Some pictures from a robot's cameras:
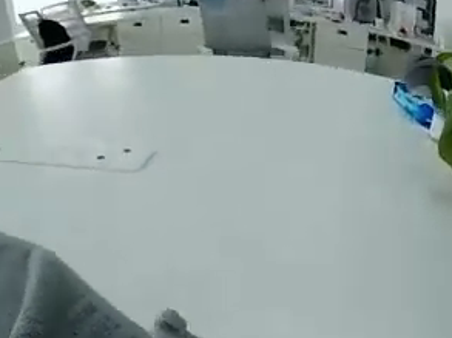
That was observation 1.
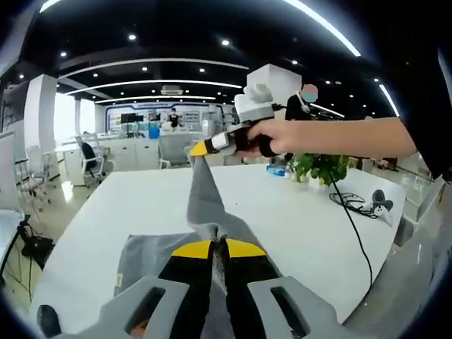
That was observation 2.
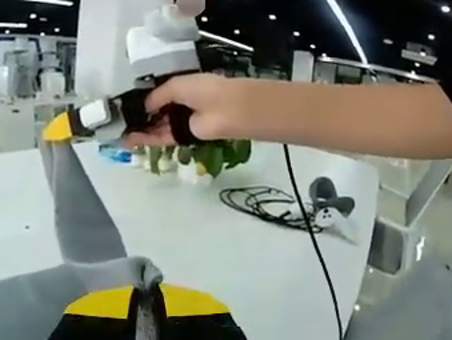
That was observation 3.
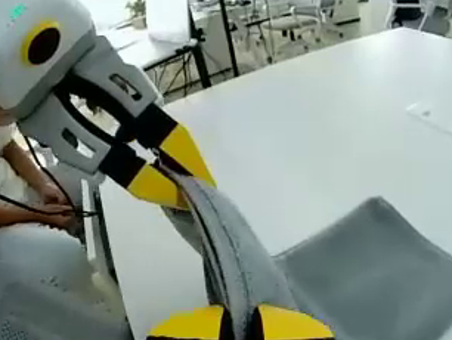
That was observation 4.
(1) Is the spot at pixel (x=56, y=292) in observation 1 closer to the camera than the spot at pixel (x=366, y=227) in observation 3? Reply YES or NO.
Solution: YES
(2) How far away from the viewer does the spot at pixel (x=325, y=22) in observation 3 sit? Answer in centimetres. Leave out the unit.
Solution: 469.0
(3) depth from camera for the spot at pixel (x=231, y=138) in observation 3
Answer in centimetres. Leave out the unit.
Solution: 25.3
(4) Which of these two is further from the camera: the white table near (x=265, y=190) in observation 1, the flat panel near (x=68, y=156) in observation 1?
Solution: flat panel
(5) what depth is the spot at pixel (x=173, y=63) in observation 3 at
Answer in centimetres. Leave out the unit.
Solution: 24.6
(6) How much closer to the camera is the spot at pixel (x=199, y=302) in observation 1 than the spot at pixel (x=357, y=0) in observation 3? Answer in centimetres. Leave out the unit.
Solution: 347.3
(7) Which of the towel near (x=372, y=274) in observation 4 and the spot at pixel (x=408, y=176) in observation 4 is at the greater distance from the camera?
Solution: spot at pixel (x=408, y=176) in observation 4
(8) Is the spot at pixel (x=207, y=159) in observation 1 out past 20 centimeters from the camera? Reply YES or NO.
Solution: YES
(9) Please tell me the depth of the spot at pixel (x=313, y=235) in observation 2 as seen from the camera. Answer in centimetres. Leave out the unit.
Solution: 44.8
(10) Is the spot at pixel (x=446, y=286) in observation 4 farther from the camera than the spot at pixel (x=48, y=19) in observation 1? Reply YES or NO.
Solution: NO
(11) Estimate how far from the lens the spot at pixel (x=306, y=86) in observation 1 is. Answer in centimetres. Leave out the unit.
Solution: 64.0
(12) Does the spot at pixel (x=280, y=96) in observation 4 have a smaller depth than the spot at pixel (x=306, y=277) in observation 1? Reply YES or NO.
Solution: NO
